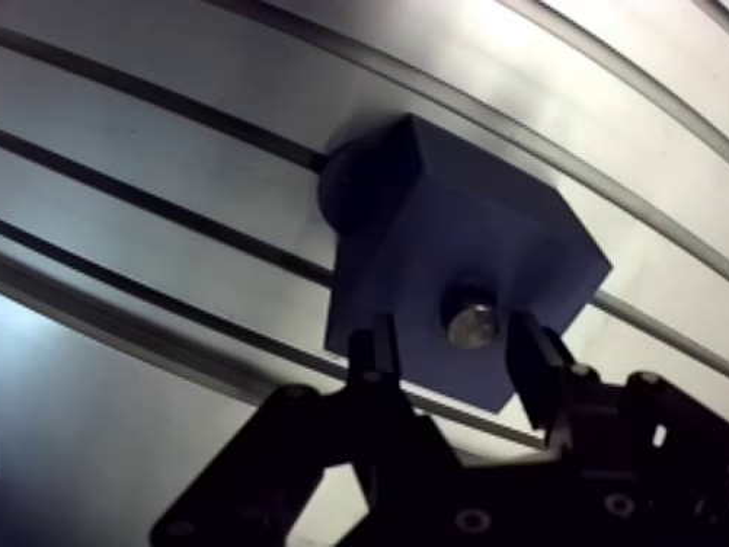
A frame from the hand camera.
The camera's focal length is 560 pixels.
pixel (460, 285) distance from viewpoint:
178 mm
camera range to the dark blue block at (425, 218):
168 mm
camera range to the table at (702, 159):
225 mm
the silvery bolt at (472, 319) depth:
175 mm
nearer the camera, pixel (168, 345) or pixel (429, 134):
Pixel (429, 134)
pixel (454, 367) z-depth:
193 mm
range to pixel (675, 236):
251 mm
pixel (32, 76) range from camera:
210 mm
